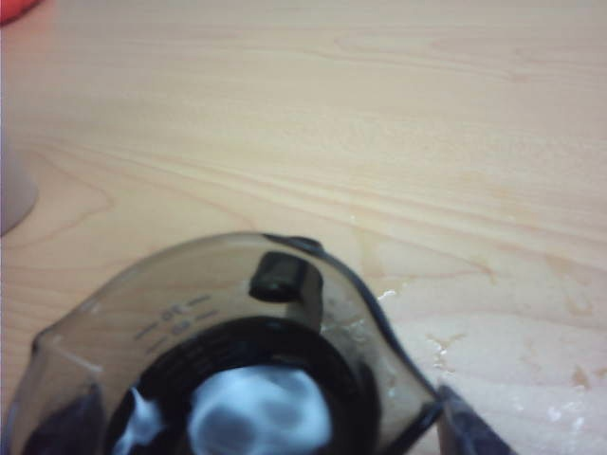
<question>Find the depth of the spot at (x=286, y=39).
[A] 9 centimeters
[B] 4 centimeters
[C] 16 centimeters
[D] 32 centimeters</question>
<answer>[D]</answer>
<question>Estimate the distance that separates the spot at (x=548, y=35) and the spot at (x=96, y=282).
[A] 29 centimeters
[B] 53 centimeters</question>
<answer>[A]</answer>
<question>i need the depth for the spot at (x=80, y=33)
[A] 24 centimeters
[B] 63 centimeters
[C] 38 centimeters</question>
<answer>[C]</answer>
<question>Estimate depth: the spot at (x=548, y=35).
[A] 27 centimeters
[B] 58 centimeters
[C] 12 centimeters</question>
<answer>[A]</answer>
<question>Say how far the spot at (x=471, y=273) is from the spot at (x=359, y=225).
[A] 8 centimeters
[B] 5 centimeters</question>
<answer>[B]</answer>
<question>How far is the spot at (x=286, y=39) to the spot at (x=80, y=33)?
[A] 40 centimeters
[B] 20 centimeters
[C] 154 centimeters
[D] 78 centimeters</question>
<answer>[B]</answer>
